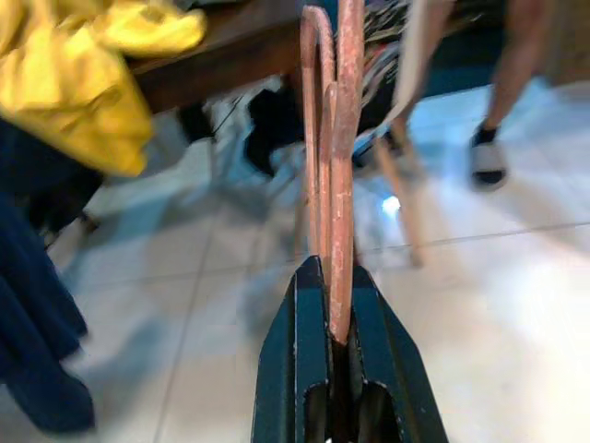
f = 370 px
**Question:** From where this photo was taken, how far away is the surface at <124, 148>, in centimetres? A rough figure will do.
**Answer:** Approximately 56 cm

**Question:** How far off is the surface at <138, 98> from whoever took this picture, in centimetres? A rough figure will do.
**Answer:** Approximately 54 cm

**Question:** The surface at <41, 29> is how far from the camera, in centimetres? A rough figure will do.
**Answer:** Approximately 51 cm

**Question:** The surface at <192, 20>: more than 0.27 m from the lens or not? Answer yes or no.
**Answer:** Yes

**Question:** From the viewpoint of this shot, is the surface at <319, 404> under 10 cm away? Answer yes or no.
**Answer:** Yes

